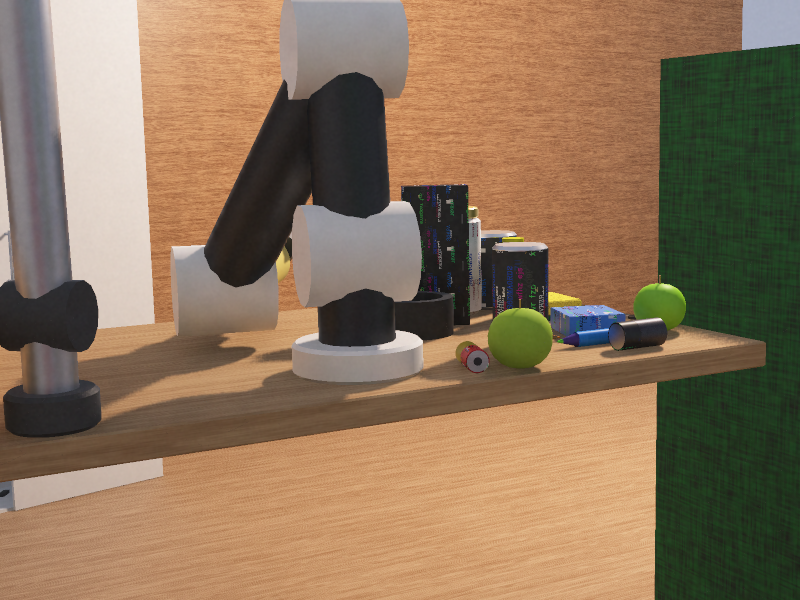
* **the battery at (x=637, y=334) depth (from camera) (feet):** 4.2
* **3D distance between the battery at (x=637, y=334) and the box at (x=443, y=241) (feet):** 1.0
* **closer to viewer the box at (x=443, y=241) vs point (x=478, y=354):** point (x=478, y=354)
* **straight-line distance point (x=253, y=267) to point (x=306, y=358) (feet):** 0.6
* **point (x=583, y=361) depth (from camera) (feet):** 4.0
* **Euclidean distance point (x=96, y=397) to point (x=583, y=361) (feet):** 1.7
